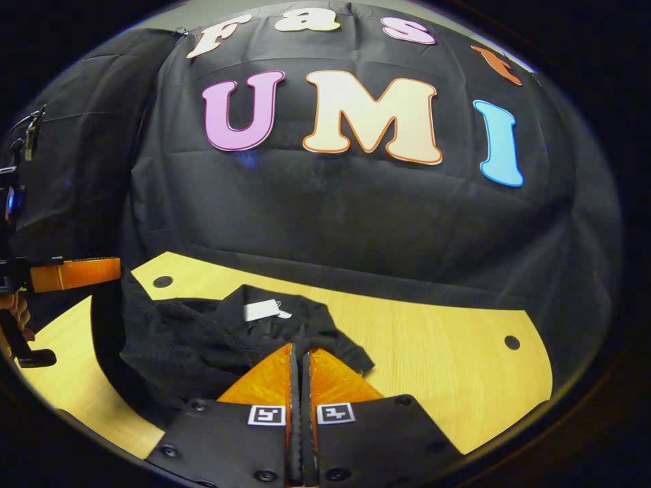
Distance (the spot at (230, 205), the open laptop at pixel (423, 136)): no open laptop in view
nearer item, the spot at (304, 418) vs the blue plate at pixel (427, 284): can't see any blue plate
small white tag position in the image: (262, 310)
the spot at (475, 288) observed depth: 60.1 cm
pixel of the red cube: not visible
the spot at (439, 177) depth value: 52.1 cm
